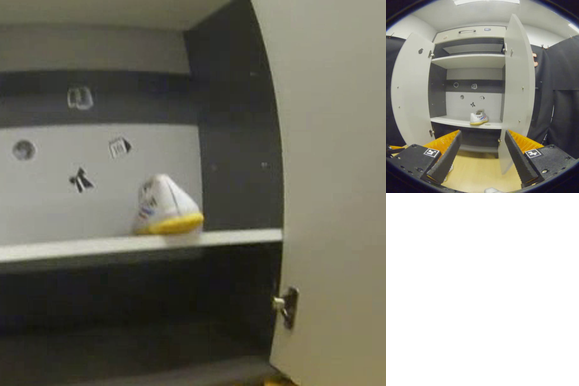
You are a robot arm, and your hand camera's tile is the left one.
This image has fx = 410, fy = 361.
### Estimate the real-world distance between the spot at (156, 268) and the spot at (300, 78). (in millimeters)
459

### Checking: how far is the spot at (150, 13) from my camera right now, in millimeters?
666

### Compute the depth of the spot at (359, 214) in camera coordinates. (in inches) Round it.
17

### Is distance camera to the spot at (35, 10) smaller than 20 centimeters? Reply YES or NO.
NO

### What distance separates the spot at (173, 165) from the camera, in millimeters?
789

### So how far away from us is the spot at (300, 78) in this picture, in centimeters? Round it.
50

